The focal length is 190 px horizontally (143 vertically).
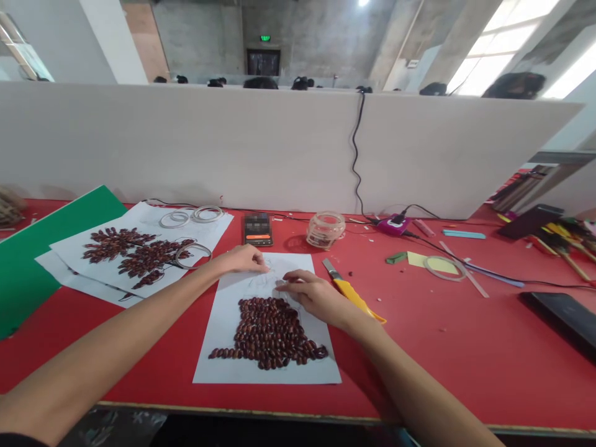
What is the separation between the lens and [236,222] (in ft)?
1.860

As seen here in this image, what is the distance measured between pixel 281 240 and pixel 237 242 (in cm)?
12.0

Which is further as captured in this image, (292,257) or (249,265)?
(292,257)

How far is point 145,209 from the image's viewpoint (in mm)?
557

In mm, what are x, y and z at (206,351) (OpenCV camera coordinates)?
(-145, 268, 293)

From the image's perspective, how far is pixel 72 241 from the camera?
1.182 feet

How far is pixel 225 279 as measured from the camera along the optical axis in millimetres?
410

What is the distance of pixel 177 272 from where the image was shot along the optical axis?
1.299 ft

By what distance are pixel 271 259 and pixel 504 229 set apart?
0.768 meters

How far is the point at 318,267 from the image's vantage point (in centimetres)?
47.4

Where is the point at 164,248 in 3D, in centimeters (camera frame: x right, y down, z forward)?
(-33.4, 8.5, 44.2)

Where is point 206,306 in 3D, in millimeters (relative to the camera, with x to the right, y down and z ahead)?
(-173, 207, 350)

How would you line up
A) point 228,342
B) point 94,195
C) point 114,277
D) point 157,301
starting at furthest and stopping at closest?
point 94,195 > point 114,277 > point 228,342 > point 157,301

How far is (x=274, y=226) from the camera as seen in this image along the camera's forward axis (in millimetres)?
579

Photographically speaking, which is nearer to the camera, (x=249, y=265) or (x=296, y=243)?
(x=249, y=265)

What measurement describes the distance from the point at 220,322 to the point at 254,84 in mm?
1105

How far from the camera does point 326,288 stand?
34.2 centimetres

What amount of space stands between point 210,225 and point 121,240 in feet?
0.751

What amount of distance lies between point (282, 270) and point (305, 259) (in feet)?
0.235

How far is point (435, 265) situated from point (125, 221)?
0.839 m

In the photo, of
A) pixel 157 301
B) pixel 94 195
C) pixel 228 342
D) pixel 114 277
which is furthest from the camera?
pixel 94 195

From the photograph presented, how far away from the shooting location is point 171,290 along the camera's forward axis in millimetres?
249

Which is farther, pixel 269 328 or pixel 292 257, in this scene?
pixel 292 257
